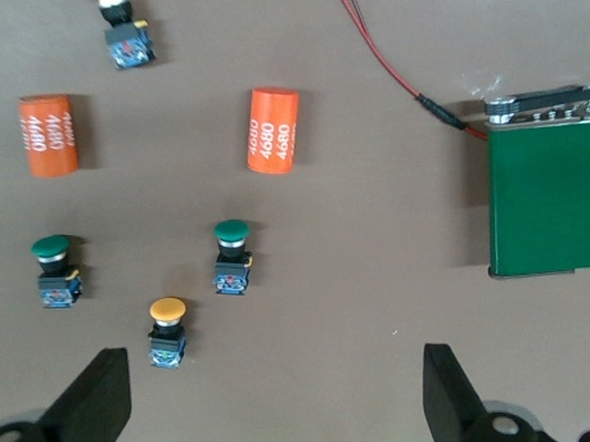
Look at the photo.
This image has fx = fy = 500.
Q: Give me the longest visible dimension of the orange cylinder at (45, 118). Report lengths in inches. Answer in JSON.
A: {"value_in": 3.2}
